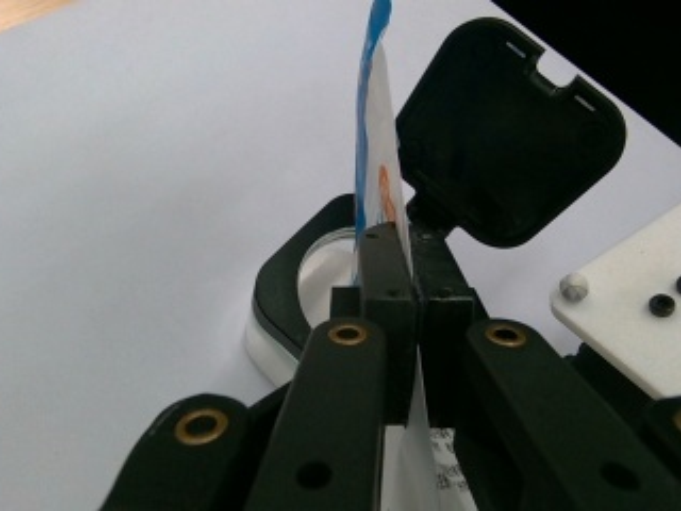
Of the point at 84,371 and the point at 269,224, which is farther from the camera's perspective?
the point at 269,224

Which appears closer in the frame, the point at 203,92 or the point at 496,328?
the point at 496,328

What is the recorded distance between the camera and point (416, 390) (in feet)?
0.288

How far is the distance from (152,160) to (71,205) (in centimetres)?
5.1

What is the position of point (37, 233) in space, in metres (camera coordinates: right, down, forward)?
(-0.158, -0.012, 0.243)

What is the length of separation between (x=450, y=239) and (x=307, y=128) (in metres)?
0.122

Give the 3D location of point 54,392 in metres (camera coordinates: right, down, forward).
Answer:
(-0.132, 0.063, 0.214)

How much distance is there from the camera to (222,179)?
283mm

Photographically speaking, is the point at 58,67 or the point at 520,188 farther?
the point at 58,67

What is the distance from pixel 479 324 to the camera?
0.257 feet

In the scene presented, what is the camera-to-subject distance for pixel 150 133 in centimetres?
28.5

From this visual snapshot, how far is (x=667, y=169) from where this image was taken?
0.389 meters

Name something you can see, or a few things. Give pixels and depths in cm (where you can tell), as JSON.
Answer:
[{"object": "thin pouch", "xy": [375, 137]}, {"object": "black hinged lid", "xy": [507, 133], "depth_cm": 16.7}, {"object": "black collar", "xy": [294, 279], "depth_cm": 17.8}]

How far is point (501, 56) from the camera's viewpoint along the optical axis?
156 mm

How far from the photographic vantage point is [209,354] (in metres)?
0.237

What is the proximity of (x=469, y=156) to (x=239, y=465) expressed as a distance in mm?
152

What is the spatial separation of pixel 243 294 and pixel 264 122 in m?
0.123

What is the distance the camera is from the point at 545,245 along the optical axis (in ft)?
1.056
